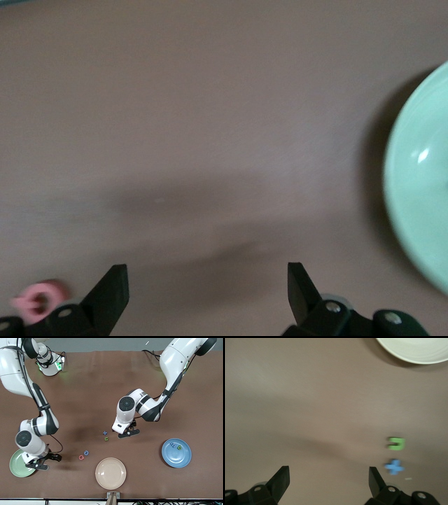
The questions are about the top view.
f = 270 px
[request] On the wrist camera, does the arm need to shift up or down to be pointed dead at the pinkish-red letter at 40,300?
[reply] Down.
[request] To center the gripper's aim on the mint plate at 420,183, which vertical direction in the camera picture?
[reply] Up.
[request] What is the distance between the camera and the pinkish-red letter at 40,300?
[reply] 22.4 centimetres.
[request] I'm aiming for the pinkish-red letter at 40,300: left or right from here?
[reply] Left.
[request] Give the horizontal offset in the image from the fingertips to the mint plate at 420,183.
[reply] Right by 16.7 centimetres.
[request] Would moving the gripper 2.7 centimetres in its pointing direction leave it still before the mint plate at 420,183?
[reply] Yes.
